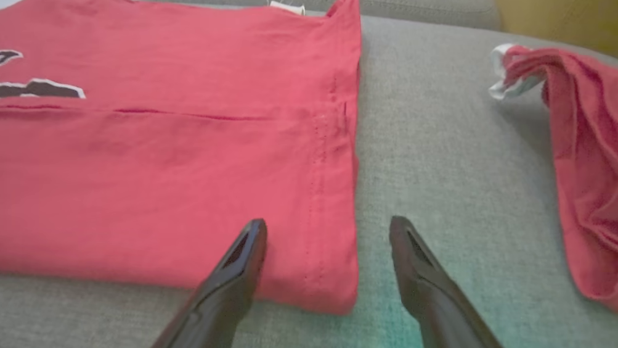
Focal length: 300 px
The actual distance between the spot at pixel column 450, row 56 and the spot at pixel column 65, row 340 is close to 268 millimetres.
From the viewpoint, the spot at pixel column 183, row 224 is farther than the spot at pixel column 225, row 302 by approximately 43 millimetres.
The distance from the spot at pixel column 27, row 49 to the spot at pixel column 183, row 224 is 183 millimetres.
The distance between the lens and the spot at pixel column 65, row 340 is 94 millimetres.
Of the spot at pixel column 450, row 56 and the spot at pixel column 168, row 111, the one farther from the camera is the spot at pixel column 450, row 56.
The z-distance from the camera to the spot at pixel column 246, row 128 is 151 millimetres.
